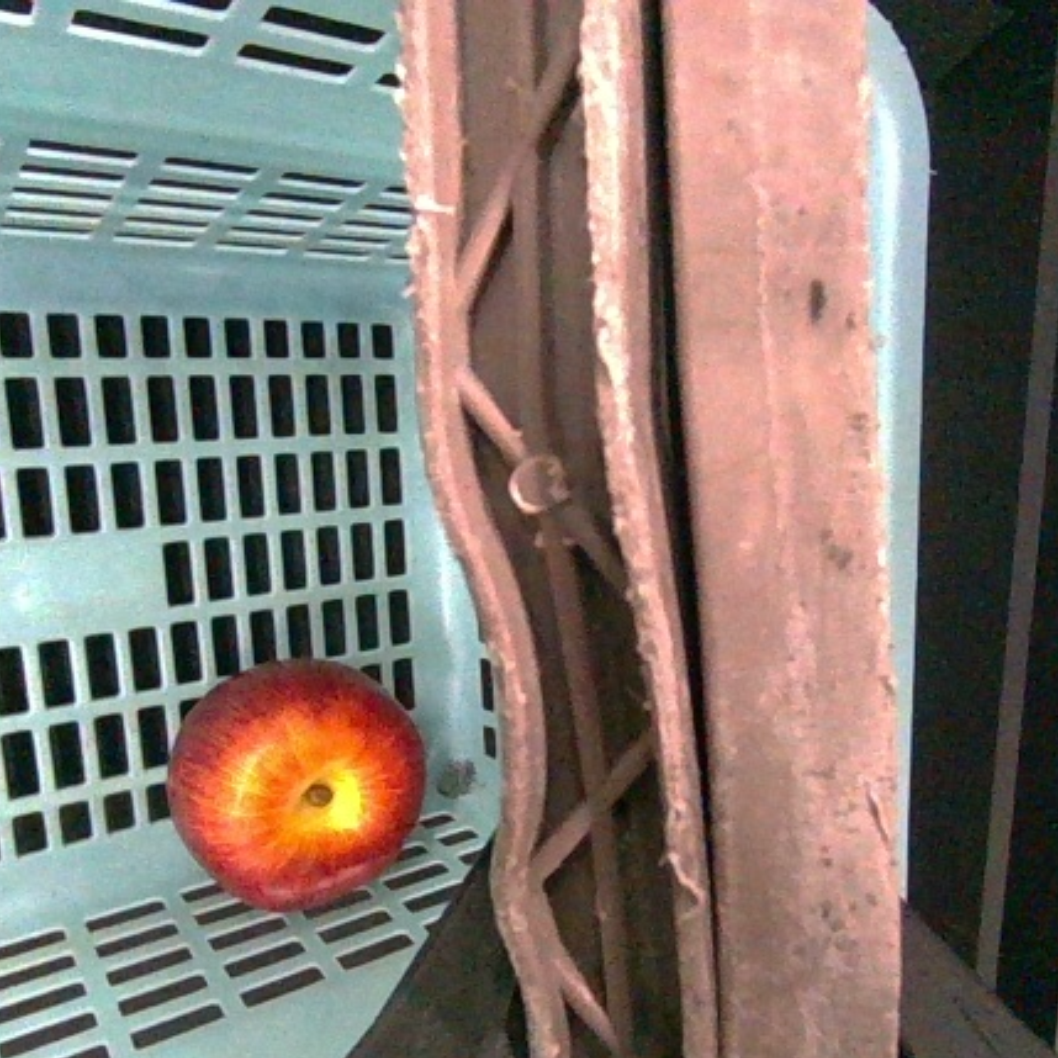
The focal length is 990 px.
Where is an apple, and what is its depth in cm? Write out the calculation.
Pixel: (297, 785)
Edges: (208, 694), (384, 870)
Apparent span = √((384 − 208)² + (870 − 694)²) = 249 px
True span ≈ 8.2 cm
Distance = focal length × true span / apparent span = 990 × 8.2 / 249 = 32.6 cm
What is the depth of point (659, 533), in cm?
6.7
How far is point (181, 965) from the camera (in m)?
0.30
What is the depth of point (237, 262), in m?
0.32
